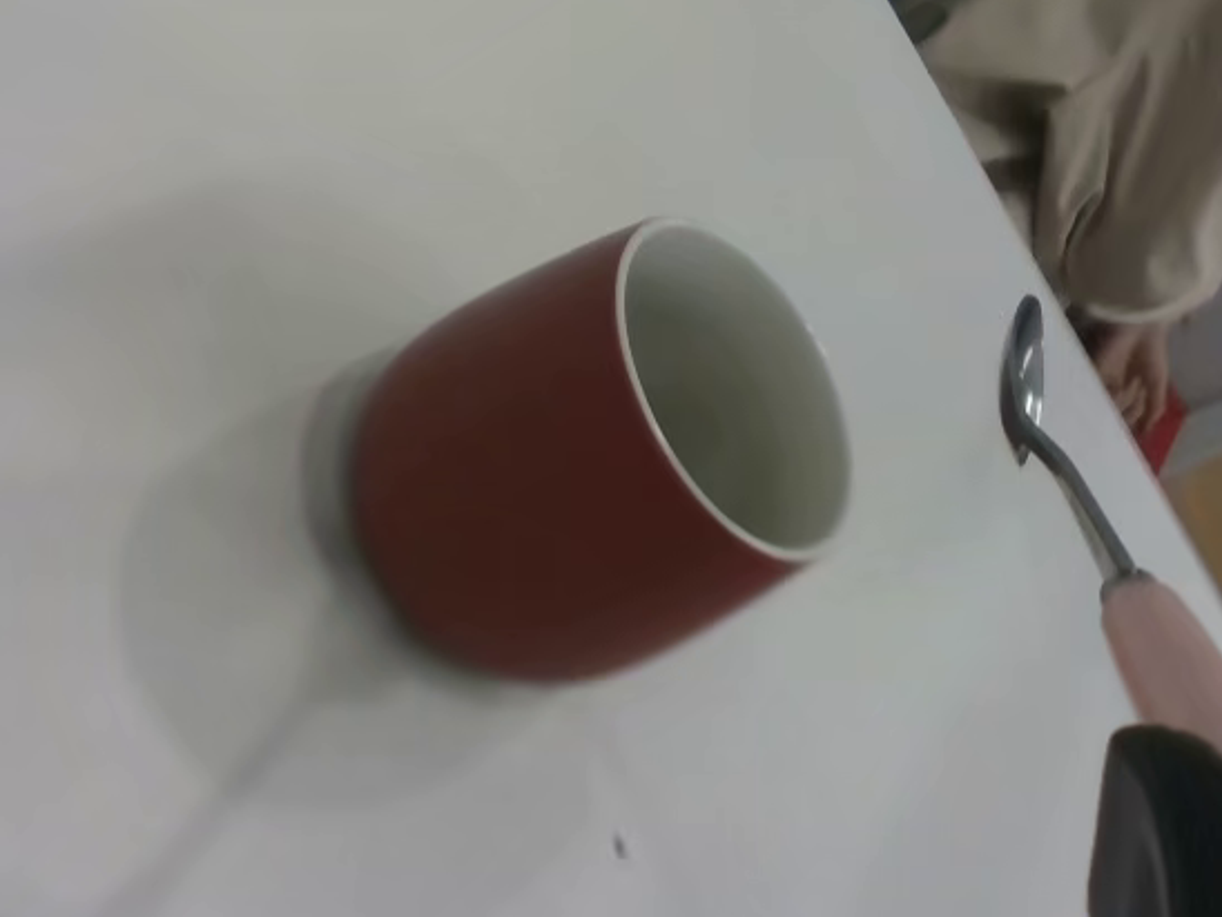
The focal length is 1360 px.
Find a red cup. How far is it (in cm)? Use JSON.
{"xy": [558, 491], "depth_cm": 27.0}
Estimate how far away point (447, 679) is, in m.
0.312
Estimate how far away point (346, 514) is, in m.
0.307
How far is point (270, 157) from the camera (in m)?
0.333
